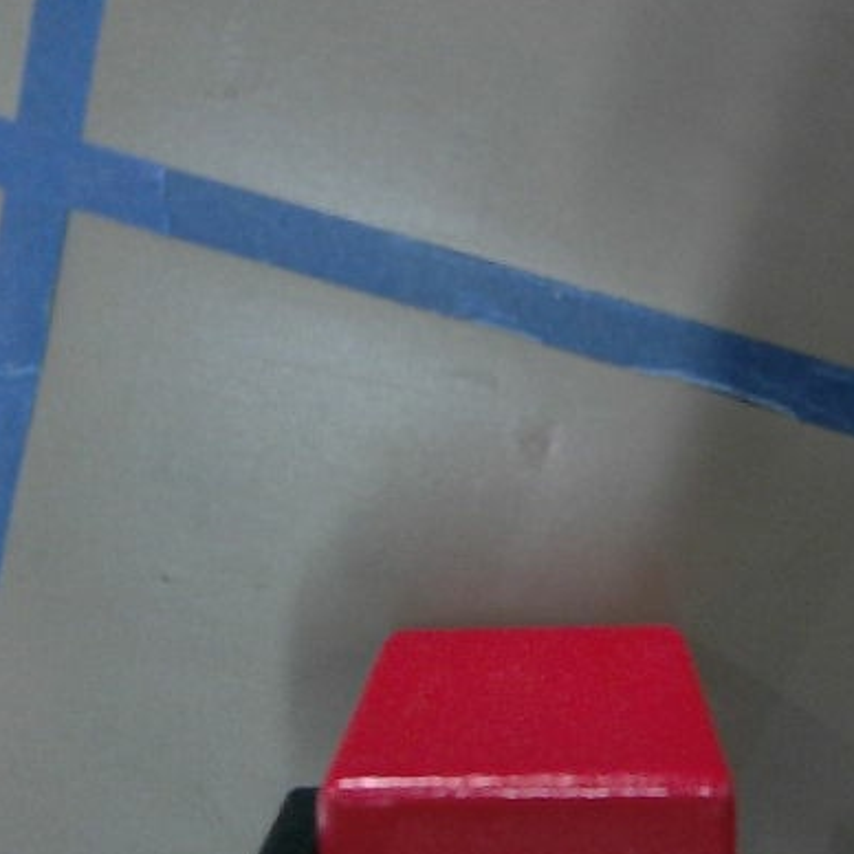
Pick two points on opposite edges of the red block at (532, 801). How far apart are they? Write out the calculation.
Physical span: about 4.8 cm
Edges: (320, 801), (731, 801)
Span in pixels = 731 - 320 = 411 px
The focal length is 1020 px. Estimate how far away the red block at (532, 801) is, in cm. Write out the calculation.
Depth = focal length * physical span / span in pixels = 1020 * 4.8 / 411 = 11.9 cm
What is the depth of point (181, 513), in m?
0.164
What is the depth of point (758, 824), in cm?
17.3
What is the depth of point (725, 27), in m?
0.148
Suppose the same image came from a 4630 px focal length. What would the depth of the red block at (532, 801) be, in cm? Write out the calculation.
Depth = focal length * physical span / span in pixels = 4630 * 4.8 / 411 = 54.1 cm
